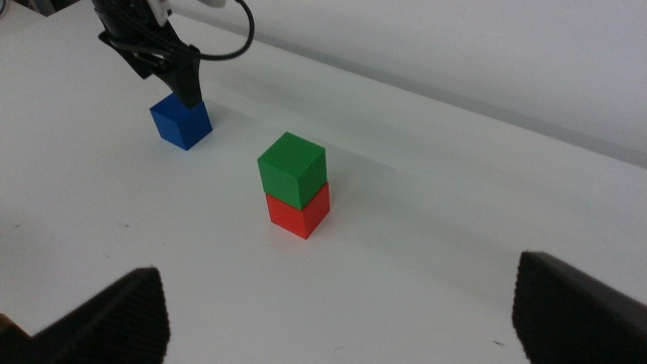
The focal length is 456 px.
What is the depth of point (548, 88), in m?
0.639
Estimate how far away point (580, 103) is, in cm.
62.9
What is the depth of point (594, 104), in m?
0.620
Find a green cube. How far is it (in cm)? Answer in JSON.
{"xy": [291, 168], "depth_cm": 44.2}
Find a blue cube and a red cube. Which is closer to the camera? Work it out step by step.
Blue cube: pixel (180, 121), depth ≈ 58.5 cm
Red cube: pixel (298, 214), depth ≈ 47.8 cm
Compare the depths: 47.8 < 58.5
Answer: red cube
